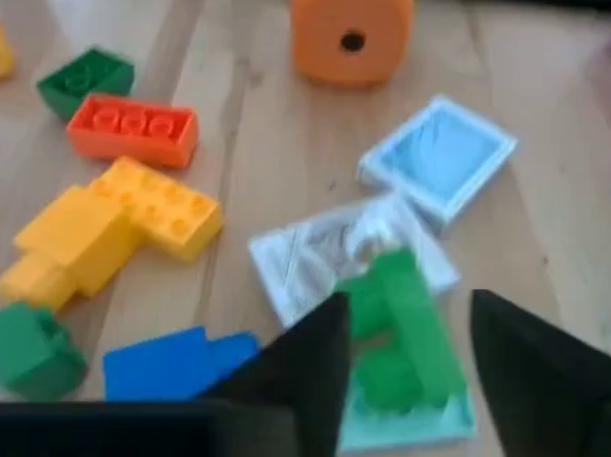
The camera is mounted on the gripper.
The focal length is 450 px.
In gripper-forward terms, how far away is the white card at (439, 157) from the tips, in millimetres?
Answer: The gripper's remaining advance to be level with the white card at (439, 157) is 182 millimetres.
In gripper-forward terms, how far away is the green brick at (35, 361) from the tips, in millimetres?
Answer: The gripper's remaining advance to be level with the green brick at (35, 361) is 45 millimetres.
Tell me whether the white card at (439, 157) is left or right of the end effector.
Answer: To center on the white card at (439, 157), the arm must translate right.
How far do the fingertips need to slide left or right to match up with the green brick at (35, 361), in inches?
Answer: Laterally, the green brick at (35, 361) lies away from the gripper tips by 5.4 inches left.
